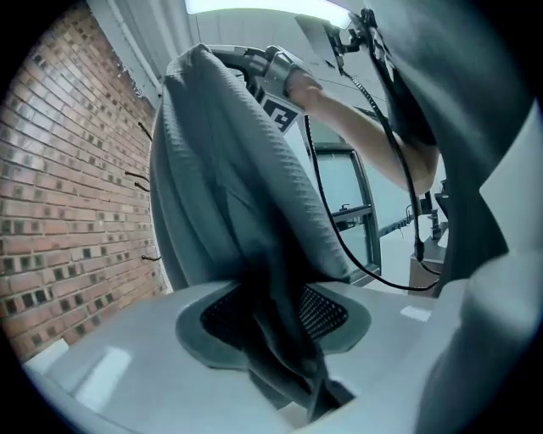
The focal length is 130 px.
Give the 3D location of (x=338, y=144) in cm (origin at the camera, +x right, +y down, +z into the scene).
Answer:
(90.4, -94.4, 144.7)

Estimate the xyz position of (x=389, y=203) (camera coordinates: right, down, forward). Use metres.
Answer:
(1.956, -0.197, 1.665)

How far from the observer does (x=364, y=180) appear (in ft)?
4.966

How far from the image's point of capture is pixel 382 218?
161.5cm

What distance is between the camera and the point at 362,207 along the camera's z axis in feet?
5.077

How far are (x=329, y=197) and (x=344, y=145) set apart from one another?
796 mm

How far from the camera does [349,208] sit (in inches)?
58.41

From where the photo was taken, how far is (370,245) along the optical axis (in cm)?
172.4

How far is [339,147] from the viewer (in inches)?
56.94

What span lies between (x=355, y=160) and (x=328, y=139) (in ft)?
1.555

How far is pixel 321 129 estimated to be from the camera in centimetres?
156.2

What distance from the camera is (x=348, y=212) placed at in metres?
1.514

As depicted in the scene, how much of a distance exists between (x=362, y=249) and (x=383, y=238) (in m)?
0.391

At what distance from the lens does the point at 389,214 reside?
1.657 metres

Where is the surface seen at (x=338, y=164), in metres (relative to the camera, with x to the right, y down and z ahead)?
(0.873, -0.660, 1.480)
